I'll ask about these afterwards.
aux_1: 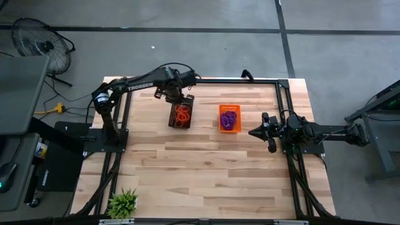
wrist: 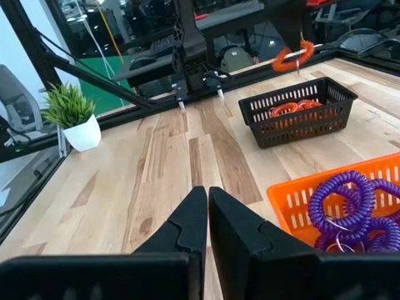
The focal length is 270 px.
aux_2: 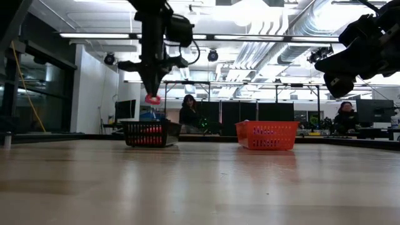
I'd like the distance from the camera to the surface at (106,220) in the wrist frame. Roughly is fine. 39 cm
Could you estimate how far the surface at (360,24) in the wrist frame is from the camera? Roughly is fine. 316 cm
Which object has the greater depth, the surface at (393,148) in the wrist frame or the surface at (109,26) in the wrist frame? the surface at (109,26) in the wrist frame
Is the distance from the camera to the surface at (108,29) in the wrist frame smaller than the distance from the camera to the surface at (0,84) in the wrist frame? no
